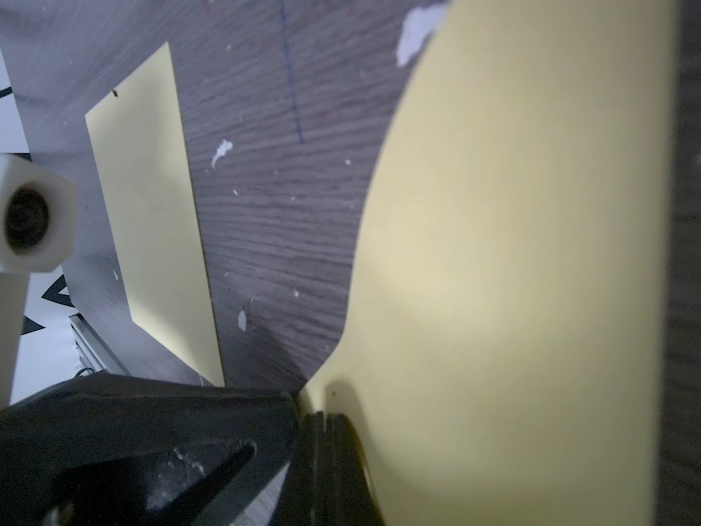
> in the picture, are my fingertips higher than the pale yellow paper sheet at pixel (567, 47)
no
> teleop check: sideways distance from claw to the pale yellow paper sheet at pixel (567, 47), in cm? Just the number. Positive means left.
-3.3
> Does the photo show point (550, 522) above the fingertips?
no
